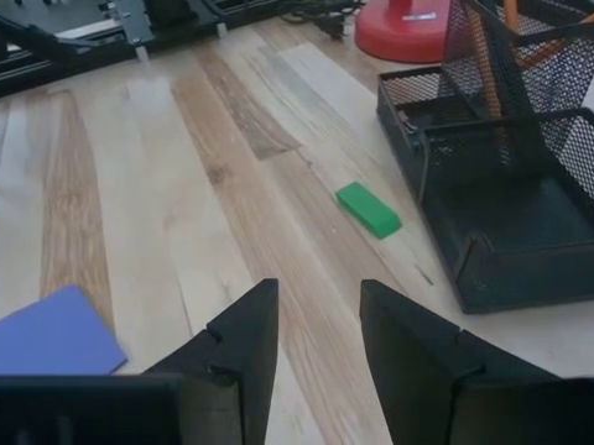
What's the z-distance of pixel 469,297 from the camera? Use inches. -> 8.4 in.
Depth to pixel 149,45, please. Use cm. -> 49.3 cm.
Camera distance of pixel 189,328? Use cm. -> 23.2 cm.
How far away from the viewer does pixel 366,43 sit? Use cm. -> 43.6 cm.
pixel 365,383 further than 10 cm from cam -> Yes.
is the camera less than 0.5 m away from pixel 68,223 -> Yes.
